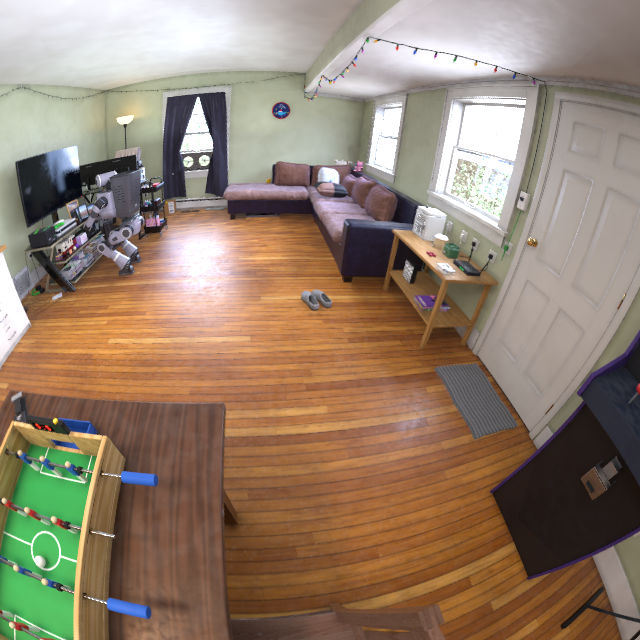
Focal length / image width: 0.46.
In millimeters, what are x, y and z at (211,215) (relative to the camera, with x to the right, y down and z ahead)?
(-1803, -1737, 4426)

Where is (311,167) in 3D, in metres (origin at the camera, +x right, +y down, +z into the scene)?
(-0.145, -2.593, 4.517)

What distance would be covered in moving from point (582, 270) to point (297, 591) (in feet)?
6.85

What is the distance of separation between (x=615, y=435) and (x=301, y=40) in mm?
3810

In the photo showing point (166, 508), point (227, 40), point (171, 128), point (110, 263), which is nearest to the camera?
point (166, 508)

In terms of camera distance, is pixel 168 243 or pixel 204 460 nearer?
pixel 204 460

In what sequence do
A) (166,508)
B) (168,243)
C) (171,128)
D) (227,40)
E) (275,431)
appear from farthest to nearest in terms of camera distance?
(171,128) > (168,243) > (227,40) > (275,431) > (166,508)

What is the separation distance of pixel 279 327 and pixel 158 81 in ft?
15.72

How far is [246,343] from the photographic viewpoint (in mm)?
2017

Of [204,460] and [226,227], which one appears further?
[226,227]

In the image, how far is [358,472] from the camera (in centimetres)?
131.4

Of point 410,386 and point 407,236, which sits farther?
point 407,236

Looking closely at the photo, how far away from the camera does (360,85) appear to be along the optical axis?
2934mm

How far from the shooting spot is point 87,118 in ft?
9.14

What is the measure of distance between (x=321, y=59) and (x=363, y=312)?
3011 millimetres

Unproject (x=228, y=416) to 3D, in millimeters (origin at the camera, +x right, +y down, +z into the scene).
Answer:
(-508, 536, 1512)

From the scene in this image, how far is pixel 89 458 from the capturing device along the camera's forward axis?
0.47 metres

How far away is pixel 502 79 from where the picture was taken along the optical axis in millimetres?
1323

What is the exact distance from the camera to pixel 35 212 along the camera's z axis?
6.061 feet

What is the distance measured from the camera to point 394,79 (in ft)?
7.63

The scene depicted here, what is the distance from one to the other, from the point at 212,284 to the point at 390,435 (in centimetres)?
204.7

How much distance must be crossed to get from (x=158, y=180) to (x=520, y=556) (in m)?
6.33

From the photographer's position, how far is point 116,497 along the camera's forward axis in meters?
0.43
